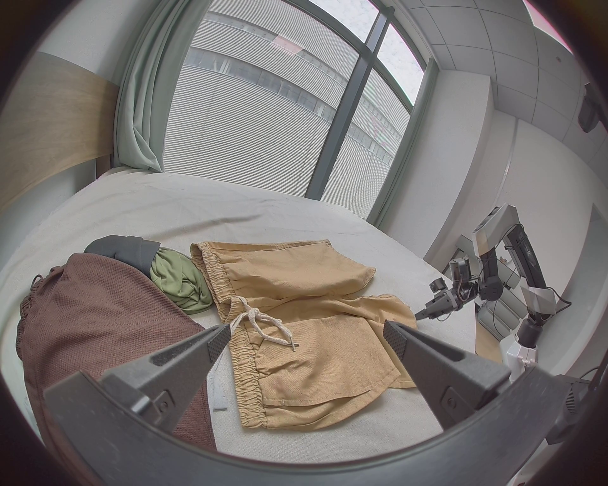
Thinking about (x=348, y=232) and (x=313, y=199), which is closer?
(x=348, y=232)

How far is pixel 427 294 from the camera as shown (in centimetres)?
54.5

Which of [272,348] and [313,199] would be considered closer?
[272,348]

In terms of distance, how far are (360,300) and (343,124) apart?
4.858 ft

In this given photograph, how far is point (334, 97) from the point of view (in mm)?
1152

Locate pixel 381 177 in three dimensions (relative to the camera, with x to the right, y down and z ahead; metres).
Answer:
(0.996, -0.853, 1.895)

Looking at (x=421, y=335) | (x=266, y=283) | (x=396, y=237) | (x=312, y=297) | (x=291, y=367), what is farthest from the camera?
(x=396, y=237)

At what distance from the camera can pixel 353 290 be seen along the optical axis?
39.9 cm

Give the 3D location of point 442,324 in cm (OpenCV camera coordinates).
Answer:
(45.2, 26.4, 39.8)

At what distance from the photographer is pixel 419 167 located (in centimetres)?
164.8

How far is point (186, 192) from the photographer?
1.950 feet

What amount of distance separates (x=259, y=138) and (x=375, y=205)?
1579 mm

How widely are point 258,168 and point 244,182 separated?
146 mm

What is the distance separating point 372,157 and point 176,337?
2.079 m

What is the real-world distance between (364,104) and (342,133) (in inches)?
18.39

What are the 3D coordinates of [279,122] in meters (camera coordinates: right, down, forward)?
(-0.184, -0.908, 1.056)

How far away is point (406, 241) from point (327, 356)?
6.697 feet

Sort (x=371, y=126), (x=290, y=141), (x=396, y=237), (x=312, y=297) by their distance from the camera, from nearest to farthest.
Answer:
(x=312, y=297), (x=290, y=141), (x=371, y=126), (x=396, y=237)

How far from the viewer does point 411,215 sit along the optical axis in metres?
1.779

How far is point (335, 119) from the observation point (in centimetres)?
126.0

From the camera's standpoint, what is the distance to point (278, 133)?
3.588 ft

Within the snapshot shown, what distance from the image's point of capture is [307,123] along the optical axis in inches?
46.22

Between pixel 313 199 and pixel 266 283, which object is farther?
pixel 313 199
